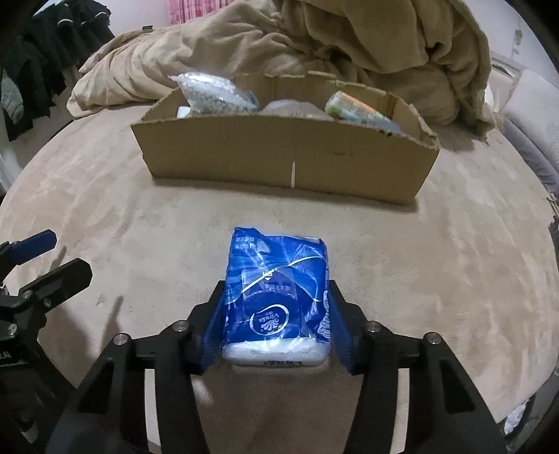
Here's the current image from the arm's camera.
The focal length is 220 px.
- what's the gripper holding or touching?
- a blue and white wrapped pack
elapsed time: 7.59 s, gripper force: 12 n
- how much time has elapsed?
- 7.59 s have elapsed.
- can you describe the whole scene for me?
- a black gripper reaches over a beige tabletop with a blue and white plastic-wrapped pack between its fingers. behind it is an open cardboard box with a few items inside, including something in clear plastic. further back there's a beige blanket or cloth draped over something, and dark clothes at the left.
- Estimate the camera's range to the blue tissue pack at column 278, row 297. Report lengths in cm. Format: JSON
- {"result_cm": 10.2}
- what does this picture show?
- a black gripper with a blue and white wrapped pack between its fingers, over a beige table with an open cardboard box on it.
